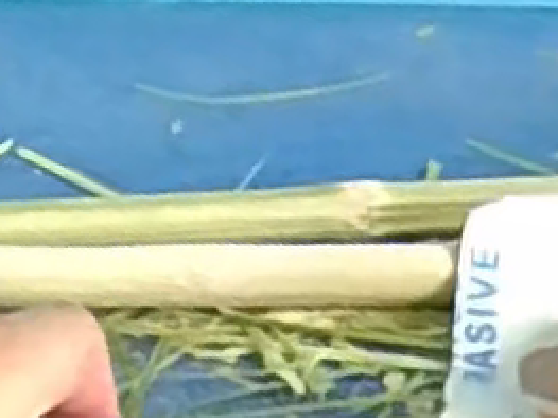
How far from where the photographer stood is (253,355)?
1.270ft

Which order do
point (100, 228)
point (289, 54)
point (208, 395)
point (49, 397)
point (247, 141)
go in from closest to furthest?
1. point (49, 397)
2. point (208, 395)
3. point (100, 228)
4. point (247, 141)
5. point (289, 54)

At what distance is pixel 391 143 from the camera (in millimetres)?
483

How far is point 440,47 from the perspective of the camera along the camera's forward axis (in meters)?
0.542

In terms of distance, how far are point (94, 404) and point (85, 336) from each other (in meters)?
0.020

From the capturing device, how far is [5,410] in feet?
0.927

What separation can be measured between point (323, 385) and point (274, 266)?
39 millimetres

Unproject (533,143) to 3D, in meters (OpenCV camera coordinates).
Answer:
(0.085, -0.022, 0.485)

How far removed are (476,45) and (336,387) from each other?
0.208 metres

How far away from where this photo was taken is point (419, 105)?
1.665 ft

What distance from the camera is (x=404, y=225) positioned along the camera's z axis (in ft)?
1.402

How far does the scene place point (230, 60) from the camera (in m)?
0.540

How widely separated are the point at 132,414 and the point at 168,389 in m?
0.012

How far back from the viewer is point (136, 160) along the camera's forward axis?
18.82 inches

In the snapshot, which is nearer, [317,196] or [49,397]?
[49,397]

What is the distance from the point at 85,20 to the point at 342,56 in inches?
4.32

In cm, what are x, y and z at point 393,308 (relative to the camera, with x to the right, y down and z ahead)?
(3.2, 2.8, 40.1)

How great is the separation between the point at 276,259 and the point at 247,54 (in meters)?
0.165

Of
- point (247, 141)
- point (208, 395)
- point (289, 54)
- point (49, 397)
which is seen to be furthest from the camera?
point (289, 54)

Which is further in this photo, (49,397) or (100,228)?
(100,228)

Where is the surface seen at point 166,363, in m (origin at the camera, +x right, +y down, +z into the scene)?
(-0.031, 0.042, 0.382)

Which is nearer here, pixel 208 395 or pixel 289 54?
pixel 208 395

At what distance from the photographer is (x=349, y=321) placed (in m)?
0.398
